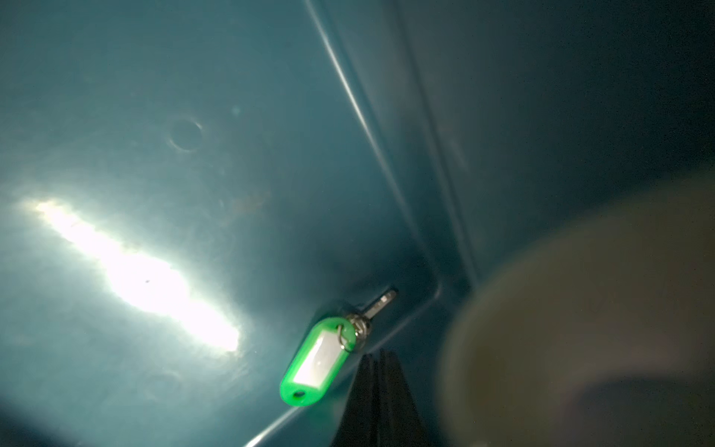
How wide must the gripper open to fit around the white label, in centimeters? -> 1.3 centimetres
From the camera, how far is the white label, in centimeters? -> 11.4 centimetres
